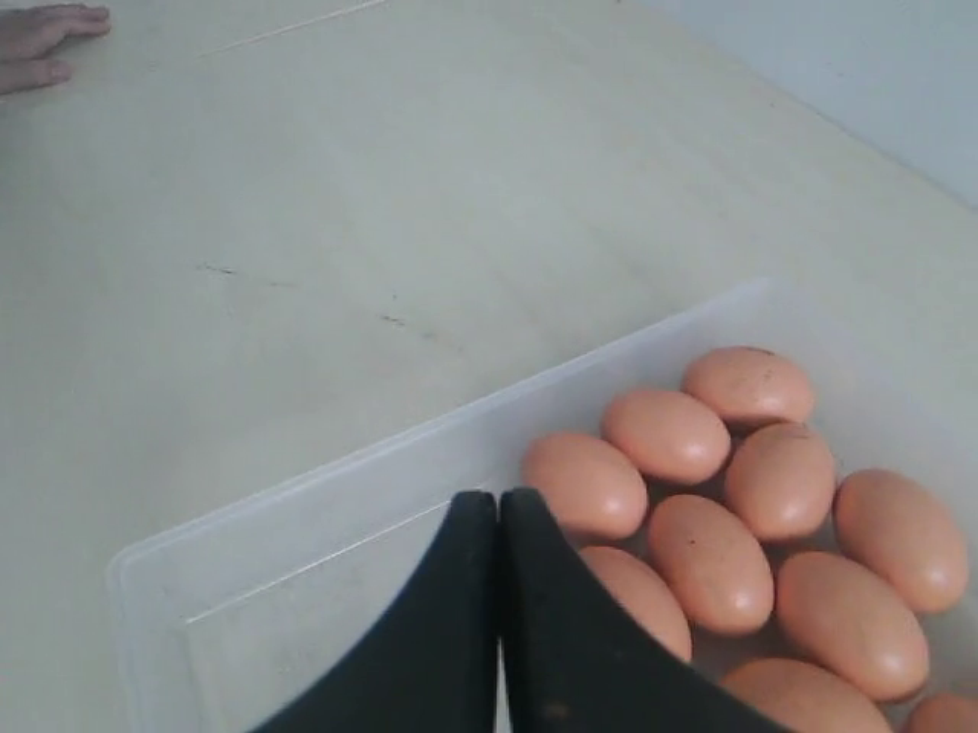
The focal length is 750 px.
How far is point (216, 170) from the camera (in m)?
0.538
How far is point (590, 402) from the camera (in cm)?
35.8
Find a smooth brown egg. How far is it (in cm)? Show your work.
Position in the image: (677, 442)
Endpoints: (611, 403), (721, 465)
Span in the image = sqrt((721 - 611)^2 + (465 - 403)^2) = 126 px
Physical span: about 5.5 cm
Depth = focal length * physical span / span in the image = 750 * 5.5 / 126 = 32.7 cm
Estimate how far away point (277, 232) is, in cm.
49.3
